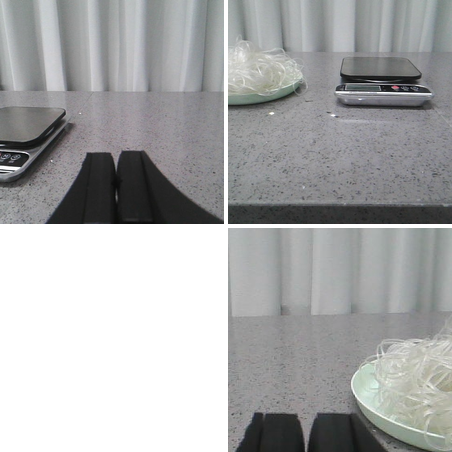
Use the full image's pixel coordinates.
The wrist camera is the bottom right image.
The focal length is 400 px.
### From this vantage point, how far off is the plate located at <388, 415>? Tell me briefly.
Estimated at 0.319 metres.

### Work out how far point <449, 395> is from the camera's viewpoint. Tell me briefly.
About 0.290 metres from the camera.

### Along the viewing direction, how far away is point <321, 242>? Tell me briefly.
0.676 metres, roughly.

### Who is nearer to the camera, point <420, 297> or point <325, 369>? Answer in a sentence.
The nearer one is point <325, 369>.

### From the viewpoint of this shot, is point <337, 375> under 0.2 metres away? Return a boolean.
False

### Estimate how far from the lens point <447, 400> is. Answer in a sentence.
The depth is 0.290 metres.

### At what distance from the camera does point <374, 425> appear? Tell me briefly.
0.332 metres or so.

